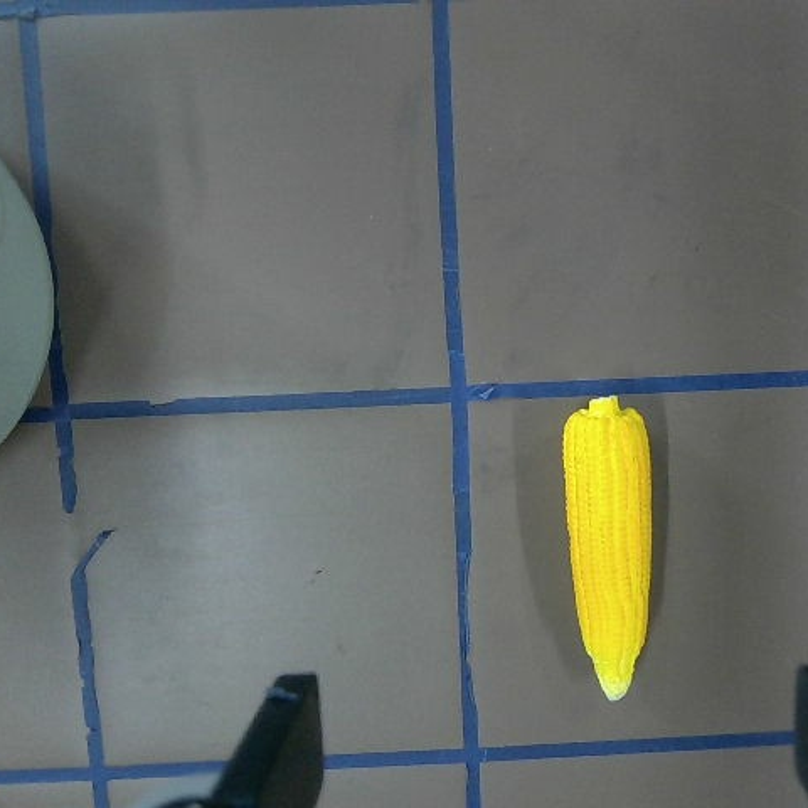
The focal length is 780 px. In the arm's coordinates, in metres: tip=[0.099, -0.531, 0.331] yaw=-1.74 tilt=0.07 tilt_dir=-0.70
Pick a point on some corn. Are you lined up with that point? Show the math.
Corn: at (605, 438)
Going straight down, the gripper lands at: (502, 474)
Gap right in the picture ≈ 0.058 m
Gap up in the picture ≈ 0.025 m
Picture right, in the arm's axes = (cos(yaw), sin(yaw)) = (cos(-1.74), sin(-1.74)) = (-0.168, -0.986)
Picture up, in the arm's axes = (-sin(yaw), cos(yaw)) = (0.986, -0.168)
Move = gap right × picture right + gap up × picture up = 0.058 × (-0.168, -0.986) + 0.025 × (0.986, -0.168) = (0.015, -0.061) m
Goal = tip + move = (0.099, -0.531) + (0.015, -0.061) = (0.114, -0.592) m
Length of the move = √(0.015² + (-0.061)²) = 0.063 m
Lined up (within 0.02 m)? 0.063 ≥ 0.02, so no
